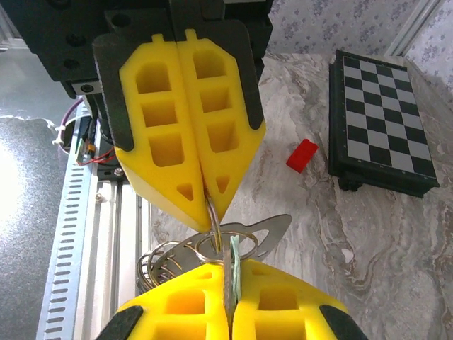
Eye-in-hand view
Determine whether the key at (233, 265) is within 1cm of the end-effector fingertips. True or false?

false

